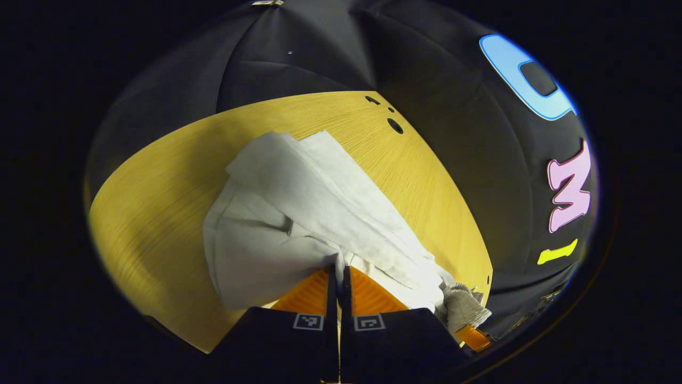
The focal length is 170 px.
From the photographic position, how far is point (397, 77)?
34.8 centimetres

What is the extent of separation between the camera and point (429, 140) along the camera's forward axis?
0.460 meters

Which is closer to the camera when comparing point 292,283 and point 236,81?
point 292,283

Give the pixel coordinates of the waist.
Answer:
[462, 306]

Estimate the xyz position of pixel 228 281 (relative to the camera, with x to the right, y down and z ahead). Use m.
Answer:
(-0.086, 0.075, 0.093)

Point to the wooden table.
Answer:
(160, 202)

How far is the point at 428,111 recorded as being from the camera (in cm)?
38.3

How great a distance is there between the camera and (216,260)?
9.6cm

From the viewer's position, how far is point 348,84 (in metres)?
0.417

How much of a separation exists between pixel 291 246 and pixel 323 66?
503 mm

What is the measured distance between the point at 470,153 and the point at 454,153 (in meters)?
0.058

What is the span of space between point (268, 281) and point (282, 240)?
0.133ft

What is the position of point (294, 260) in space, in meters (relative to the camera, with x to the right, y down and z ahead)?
(-0.037, 0.060, 0.124)

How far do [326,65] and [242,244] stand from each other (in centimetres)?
50.7

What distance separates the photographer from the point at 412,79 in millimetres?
326

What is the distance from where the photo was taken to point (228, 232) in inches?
4.35

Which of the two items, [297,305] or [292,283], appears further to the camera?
[292,283]

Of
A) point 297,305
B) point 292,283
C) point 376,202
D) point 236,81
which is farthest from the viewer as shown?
point 236,81

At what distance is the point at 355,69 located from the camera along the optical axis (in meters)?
0.359
